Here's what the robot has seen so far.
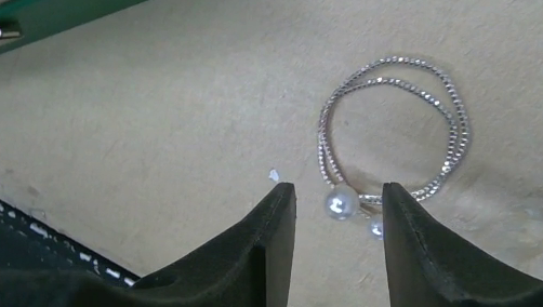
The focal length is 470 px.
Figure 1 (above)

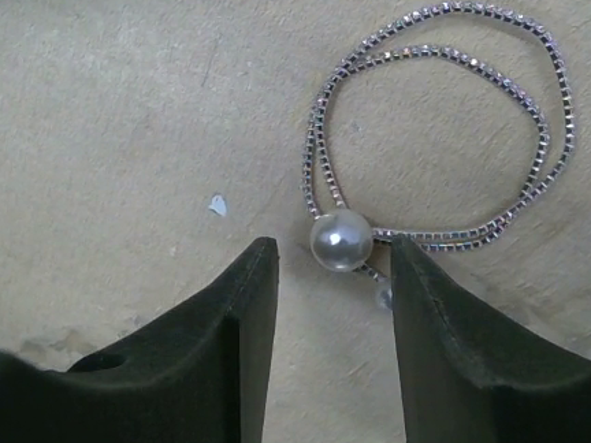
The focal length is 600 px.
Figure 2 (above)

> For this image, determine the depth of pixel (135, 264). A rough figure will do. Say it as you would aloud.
Eighteen centimetres
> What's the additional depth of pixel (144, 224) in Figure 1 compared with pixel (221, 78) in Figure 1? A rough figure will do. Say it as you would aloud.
Five centimetres
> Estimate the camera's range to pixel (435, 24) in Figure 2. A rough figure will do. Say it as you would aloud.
Thirteen centimetres
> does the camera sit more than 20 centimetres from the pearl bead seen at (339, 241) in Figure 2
No
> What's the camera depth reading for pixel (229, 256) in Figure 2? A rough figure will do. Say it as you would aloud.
Seventeen centimetres
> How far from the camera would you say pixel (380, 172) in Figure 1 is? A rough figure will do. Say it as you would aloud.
Nineteen centimetres
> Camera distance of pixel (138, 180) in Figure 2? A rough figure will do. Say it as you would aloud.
Seventeen centimetres
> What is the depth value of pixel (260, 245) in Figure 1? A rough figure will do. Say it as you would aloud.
Nine centimetres
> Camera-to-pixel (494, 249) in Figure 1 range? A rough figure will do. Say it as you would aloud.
Eighteen centimetres
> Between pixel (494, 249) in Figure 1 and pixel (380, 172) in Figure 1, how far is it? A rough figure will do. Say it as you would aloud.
Six centimetres
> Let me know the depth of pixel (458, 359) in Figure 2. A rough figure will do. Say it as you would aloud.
Seven centimetres
